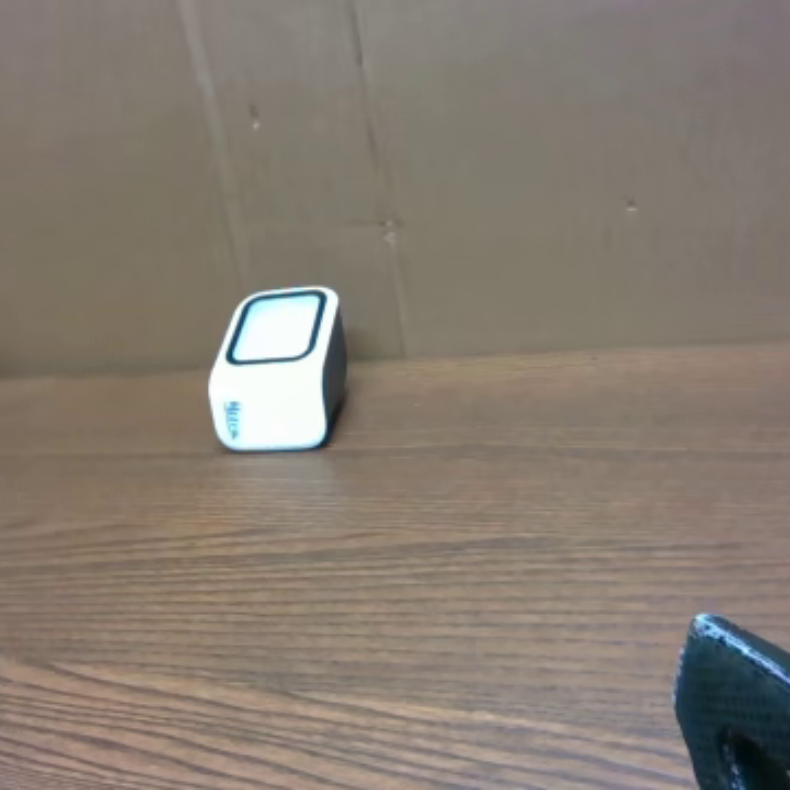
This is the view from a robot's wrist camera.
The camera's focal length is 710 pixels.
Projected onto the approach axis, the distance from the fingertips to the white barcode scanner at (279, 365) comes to 16 inches.
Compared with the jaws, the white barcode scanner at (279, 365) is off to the left.
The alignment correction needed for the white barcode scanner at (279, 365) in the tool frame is 2 inches left and 5 inches down.
